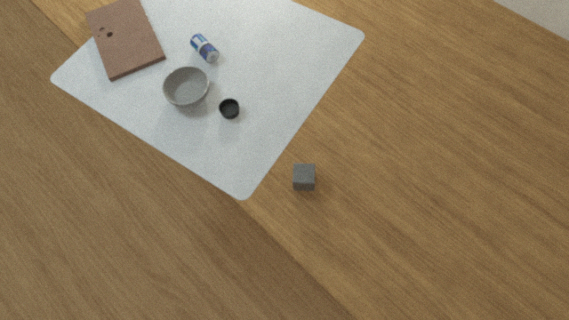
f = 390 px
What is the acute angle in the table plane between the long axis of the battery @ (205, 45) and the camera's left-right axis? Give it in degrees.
51 degrees

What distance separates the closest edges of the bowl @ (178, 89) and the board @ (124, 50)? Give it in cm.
6.7 centimeters

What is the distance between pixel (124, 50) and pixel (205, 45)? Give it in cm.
18.6 centimeters

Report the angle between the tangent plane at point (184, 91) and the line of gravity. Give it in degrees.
90 degrees

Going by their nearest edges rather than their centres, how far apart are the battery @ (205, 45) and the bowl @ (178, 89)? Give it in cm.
3.2 centimeters

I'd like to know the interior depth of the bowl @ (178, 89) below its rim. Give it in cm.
2.8 centimeters

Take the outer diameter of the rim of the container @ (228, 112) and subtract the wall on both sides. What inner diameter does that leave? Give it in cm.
3.8 centimeters

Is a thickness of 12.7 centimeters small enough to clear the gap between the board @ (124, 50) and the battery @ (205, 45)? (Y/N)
N

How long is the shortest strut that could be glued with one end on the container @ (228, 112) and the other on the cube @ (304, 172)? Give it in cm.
16.0 centimeters

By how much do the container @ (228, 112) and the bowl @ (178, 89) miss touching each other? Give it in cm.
3.1 centimeters

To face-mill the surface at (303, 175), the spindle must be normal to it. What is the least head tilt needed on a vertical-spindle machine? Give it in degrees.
0 degrees

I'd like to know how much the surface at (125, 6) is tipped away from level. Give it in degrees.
0 degrees

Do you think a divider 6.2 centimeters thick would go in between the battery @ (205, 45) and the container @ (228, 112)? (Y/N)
Y

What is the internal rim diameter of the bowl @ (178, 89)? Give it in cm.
8.8 centimeters

